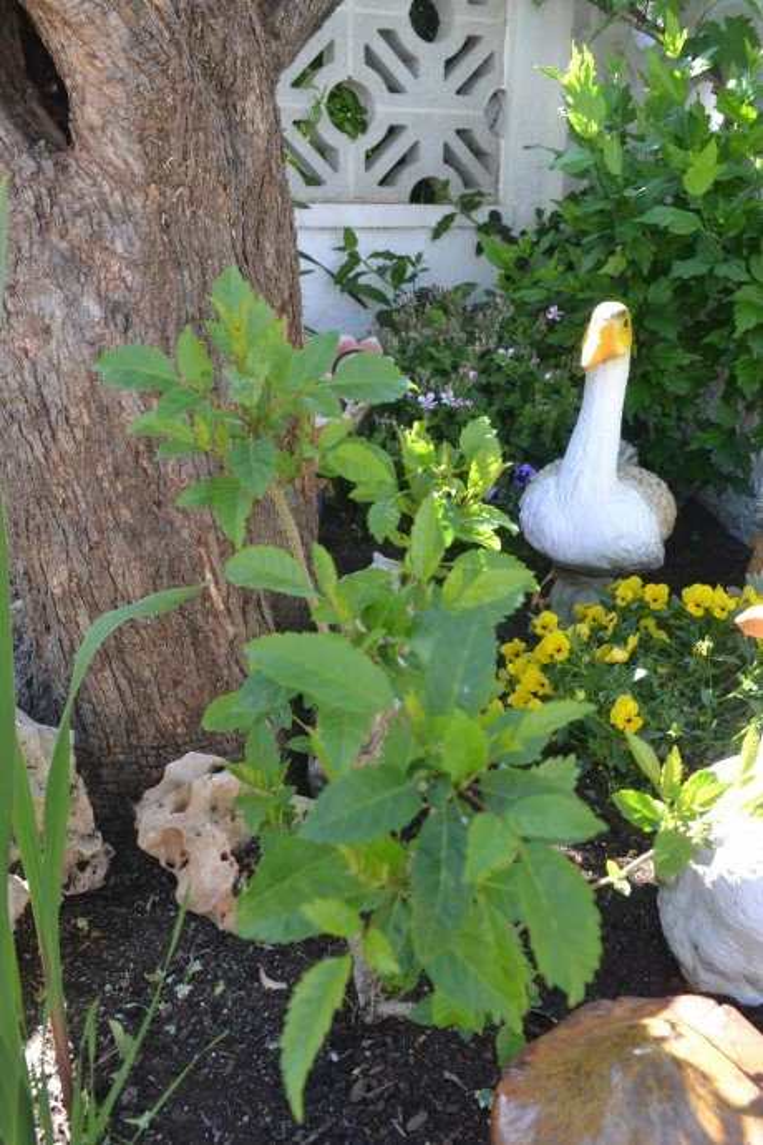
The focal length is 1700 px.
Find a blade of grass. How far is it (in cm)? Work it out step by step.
Pixel: (55, 818)
Endpoints: (65, 1102), (105, 614)
Size in the image = sqrt((105 - 65)^2 + (1102 - 614)^2) = 490 px
True size ≈ 46.7 cm
Depth = focal length * true size / size in the image = 1700 * 46.7 / 490 = 162.0 cm
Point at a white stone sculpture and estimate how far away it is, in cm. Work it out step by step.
Pixel: (80, 813)
Endpoints: (19, 709), (87, 890)
Size in the image = sqrt((87 - 19)^2 + (890 - 709)^2) = 193 px
True size ≈ 23.5 cm
Depth = focal length * true size / size in the image = 1700 * 23.5 / 193 = 207.0 cm
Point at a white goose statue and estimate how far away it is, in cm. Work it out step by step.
Pixel: (596, 478)
Endpoints: (596, 574), (606, 302)
Size in the image = sqrt((606 - 596)^2 + (574 - 302)^2) = 272 px
True size ≈ 44.2 cm
Depth = focal length * true size / size in the image = 1700 * 44.2 / 272 = 276.2 cm
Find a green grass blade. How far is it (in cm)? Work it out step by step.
Pixel: (138, 1037)
Endpoints: (95, 1140), (184, 900)
Size in the image = sqrt((184 - 95)^2 + (1140 - 900)^2) = 256 px
True size ≈ 24.7 cm
Depth = focal length * true size / size in the image = 1700 * 24.7 / 256 = 164.0 cm
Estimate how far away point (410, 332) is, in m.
3.450
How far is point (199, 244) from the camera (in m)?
2.014
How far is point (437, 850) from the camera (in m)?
1.331
